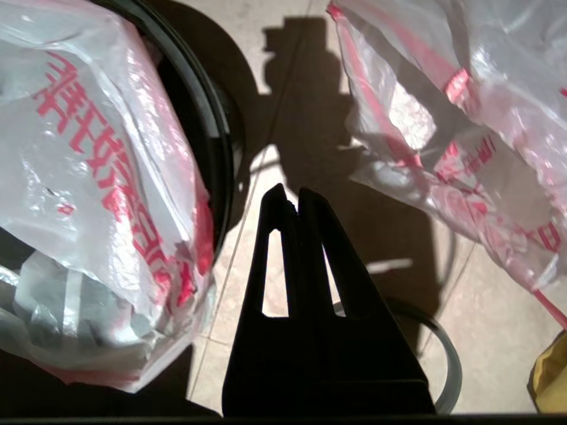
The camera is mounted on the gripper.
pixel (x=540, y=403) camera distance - 21.7 inches
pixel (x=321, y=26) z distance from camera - 17.7 inches
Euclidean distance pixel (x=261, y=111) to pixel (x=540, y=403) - 22.3 inches
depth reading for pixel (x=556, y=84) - 9.6 inches
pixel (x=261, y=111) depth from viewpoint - 18.8 inches
